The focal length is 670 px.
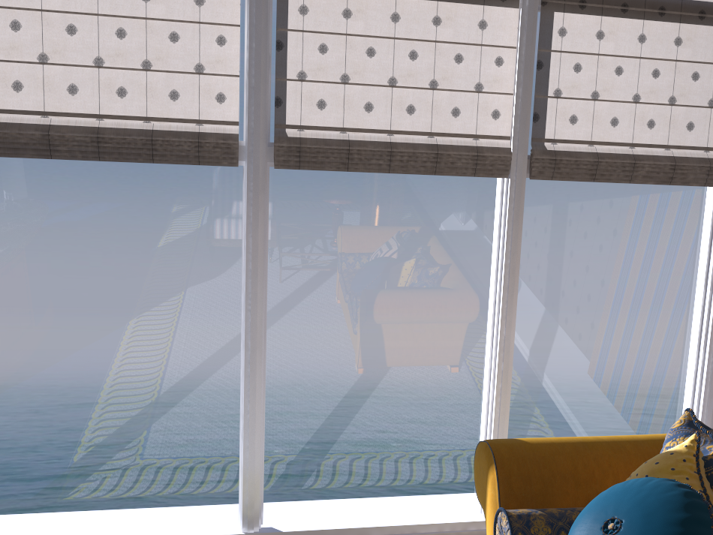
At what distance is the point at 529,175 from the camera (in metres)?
3.89

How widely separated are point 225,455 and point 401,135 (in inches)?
892

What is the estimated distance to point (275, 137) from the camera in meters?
3.63

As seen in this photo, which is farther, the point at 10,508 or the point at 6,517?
the point at 10,508

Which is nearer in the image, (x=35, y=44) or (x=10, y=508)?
(x=35, y=44)

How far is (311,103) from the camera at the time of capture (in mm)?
3656

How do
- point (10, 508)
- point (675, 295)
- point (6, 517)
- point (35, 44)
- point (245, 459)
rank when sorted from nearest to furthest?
point (35, 44) < point (245, 459) < point (6, 517) < point (10, 508) < point (675, 295)

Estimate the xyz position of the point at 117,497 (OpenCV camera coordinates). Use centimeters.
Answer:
(-834, 803, 2358)

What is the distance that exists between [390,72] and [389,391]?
2296 centimetres

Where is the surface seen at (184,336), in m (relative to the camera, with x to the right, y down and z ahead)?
(-6.16, 2.47, 24.09)

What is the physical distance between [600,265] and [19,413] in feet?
72.4

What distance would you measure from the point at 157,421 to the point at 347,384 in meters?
6.98

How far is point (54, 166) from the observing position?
77.9ft

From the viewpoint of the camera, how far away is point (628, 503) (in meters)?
1.83

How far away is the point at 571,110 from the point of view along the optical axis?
3.87 metres

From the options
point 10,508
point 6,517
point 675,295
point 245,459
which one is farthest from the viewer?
point 675,295

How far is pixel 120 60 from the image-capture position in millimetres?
3495

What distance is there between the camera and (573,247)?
88.6 ft

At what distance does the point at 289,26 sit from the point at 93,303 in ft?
70.7

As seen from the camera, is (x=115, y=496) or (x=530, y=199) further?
(x=530, y=199)

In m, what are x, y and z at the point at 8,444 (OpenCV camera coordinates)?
(-11.36, 5.79, 22.18)

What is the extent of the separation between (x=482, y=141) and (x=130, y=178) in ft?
74.7

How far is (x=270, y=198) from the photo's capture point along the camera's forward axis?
85.0 ft
